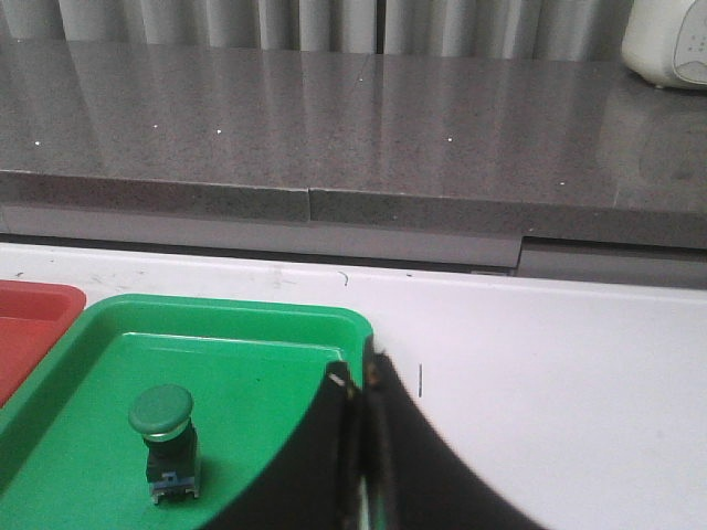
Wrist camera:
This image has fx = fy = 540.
Operator: How much larger is the depth of the surface at (x=422, y=31) than that of the surface at (x=181, y=349), in m? Number only.
Robot: 0.628
Operator: At what distance from the camera does the surface at (x=514, y=295) appear, in m? Number only.
Robot: 0.566
Operator: If I'm looking through this camera, how far away is the surface at (x=419, y=403), in m? Number only.
Robot: 0.443
Operator: I'd like to know which is nearer the camera: the surface at (x=339, y=55) or the surface at (x=450, y=246).
Robot: surface at (x=450, y=246)
Operator: Depth reading at the surface at (x=243, y=244), in m? Number only.
Robot: 0.619
Operator: Find the real distance, not the image one, between the surface at (x=419, y=403) and the surface at (x=243, y=244). Report lengths in m. Number only.
Robot: 0.282
Operator: If you measured straight from the surface at (x=450, y=246) to the surface at (x=514, y=295) with a ruler, what would you get, in m? Number only.
Robot: 0.083
